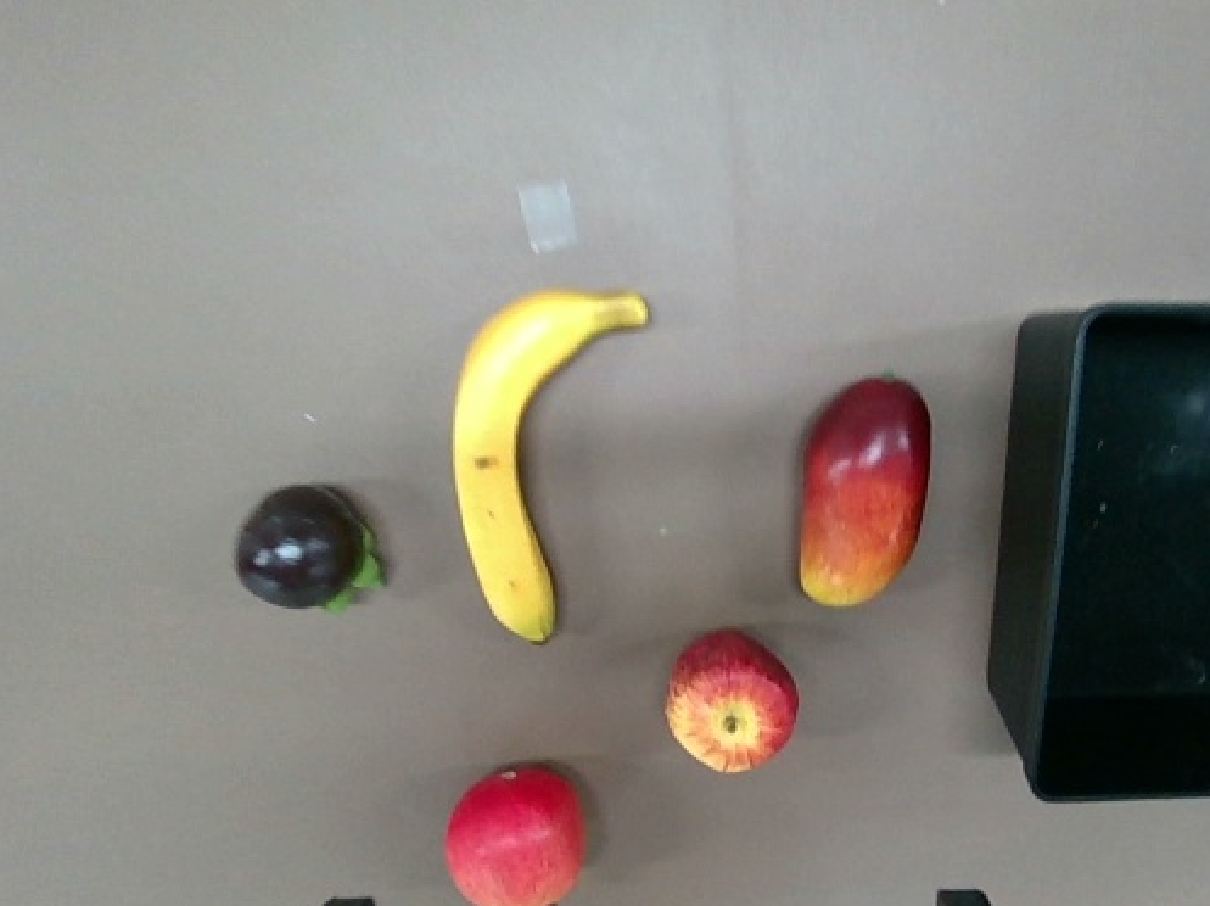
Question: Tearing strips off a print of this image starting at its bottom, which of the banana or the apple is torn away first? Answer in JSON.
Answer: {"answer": "the apple"}

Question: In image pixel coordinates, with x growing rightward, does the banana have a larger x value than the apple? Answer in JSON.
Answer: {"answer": "no"}

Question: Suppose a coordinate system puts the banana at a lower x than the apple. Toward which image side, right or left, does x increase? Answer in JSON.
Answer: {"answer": "right"}

